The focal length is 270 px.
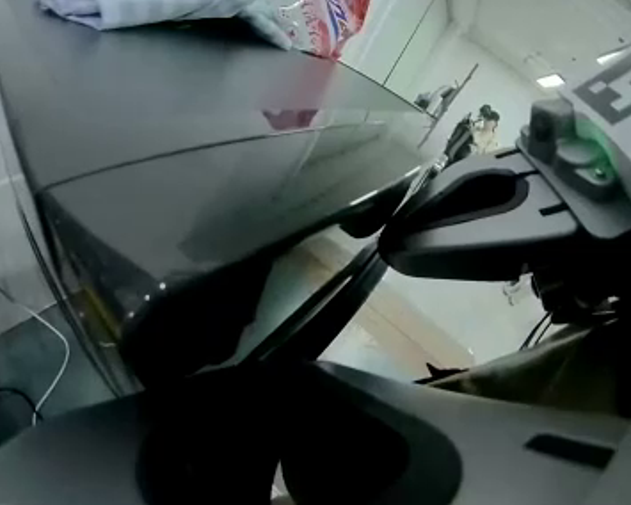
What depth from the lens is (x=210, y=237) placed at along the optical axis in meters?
0.056

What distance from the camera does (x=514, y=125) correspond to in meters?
3.632

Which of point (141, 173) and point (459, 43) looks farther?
point (459, 43)

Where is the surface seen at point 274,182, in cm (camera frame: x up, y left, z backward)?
(2.4, 1.4, -8.8)

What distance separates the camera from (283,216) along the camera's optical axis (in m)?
0.078

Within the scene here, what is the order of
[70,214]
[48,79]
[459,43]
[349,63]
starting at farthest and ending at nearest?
[459,43]
[349,63]
[48,79]
[70,214]

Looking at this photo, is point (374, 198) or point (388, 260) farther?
point (388, 260)

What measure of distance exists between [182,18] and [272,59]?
0.087m

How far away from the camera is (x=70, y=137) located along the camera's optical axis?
2.18 inches

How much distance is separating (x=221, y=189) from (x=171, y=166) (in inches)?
0.54

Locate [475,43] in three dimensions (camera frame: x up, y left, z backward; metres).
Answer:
(3.403, -2.800, -3.452)

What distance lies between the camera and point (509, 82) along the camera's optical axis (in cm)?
346.4

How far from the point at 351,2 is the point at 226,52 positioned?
1.378ft

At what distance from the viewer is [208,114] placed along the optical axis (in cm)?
9.5

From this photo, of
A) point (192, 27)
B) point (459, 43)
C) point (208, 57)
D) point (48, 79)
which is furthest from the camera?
point (459, 43)

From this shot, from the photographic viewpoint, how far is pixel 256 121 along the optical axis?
4.17 inches

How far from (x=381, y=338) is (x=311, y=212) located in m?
1.678

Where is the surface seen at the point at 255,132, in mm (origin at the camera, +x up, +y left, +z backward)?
(49, 24, -100)

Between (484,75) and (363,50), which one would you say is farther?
(484,75)

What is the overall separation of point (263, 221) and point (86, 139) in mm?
60

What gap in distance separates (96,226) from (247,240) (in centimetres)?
3.5

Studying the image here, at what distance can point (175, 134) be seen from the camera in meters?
0.079

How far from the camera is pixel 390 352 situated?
1.580 metres
